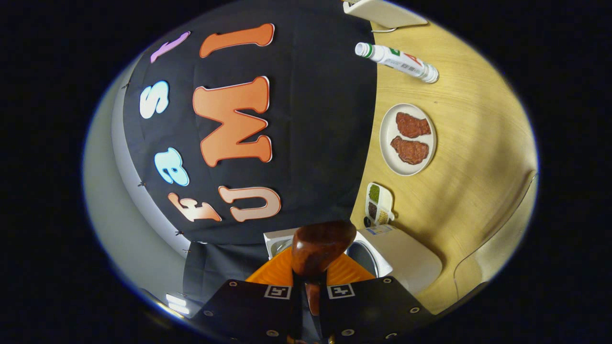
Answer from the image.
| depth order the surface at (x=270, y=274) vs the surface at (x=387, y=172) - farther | The surface at (x=387, y=172) |
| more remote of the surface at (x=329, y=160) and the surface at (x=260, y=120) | The surface at (x=329, y=160) |
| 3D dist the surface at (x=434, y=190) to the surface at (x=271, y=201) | 698 mm |
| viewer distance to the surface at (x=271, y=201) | 756 mm |
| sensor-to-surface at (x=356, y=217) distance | 720 mm |
